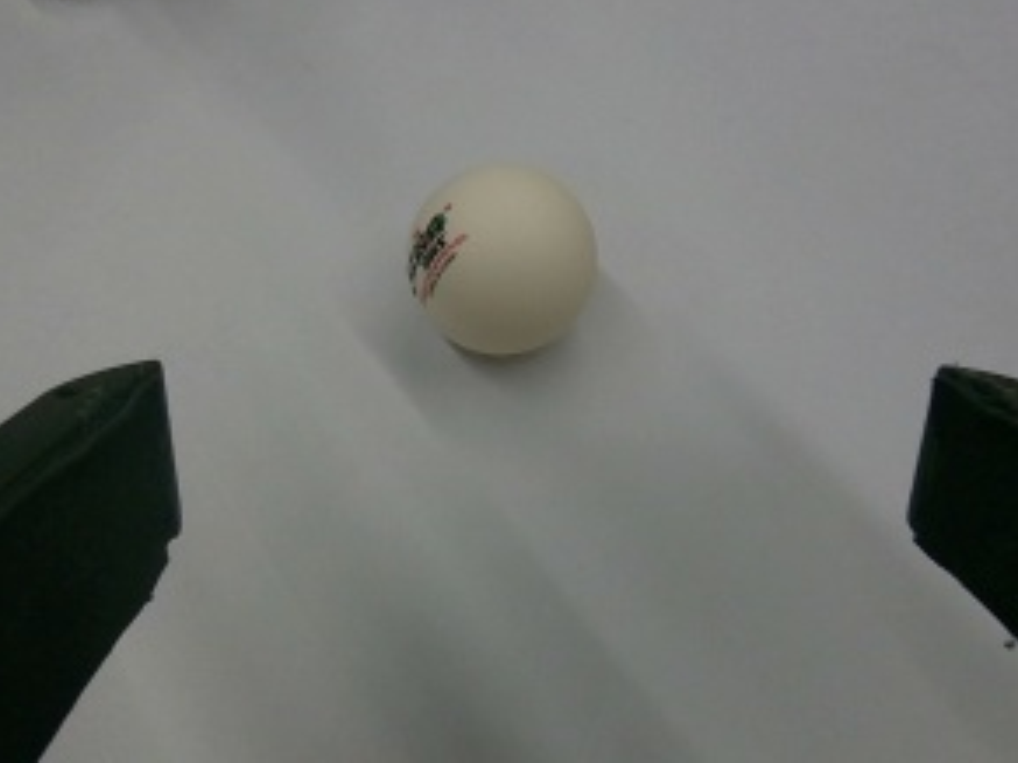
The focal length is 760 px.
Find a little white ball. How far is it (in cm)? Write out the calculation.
Pixel: (502, 257)
Opposite edges: (502, 166), (502, 355)
Apparent size = 355 - 166 = 189 px
Physical size: about 3.8 cm
Distance = focal length * physical size / apparent size = 760 * 3.8 / 189 = 15.3 cm
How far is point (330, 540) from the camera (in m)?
0.15
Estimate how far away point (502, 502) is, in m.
0.15
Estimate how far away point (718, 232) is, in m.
0.19
